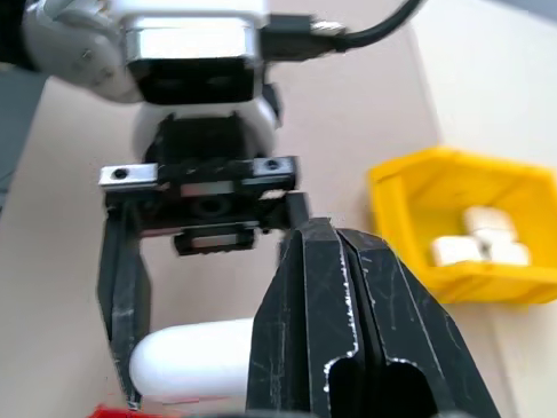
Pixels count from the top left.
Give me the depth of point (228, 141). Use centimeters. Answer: 18.9 centimeters.
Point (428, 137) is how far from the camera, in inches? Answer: 19.0 inches.
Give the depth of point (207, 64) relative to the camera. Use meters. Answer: 0.148 meters.
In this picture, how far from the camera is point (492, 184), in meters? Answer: 0.402 meters.
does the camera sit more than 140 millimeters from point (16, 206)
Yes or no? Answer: Yes.
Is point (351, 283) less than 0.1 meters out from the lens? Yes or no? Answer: Yes.
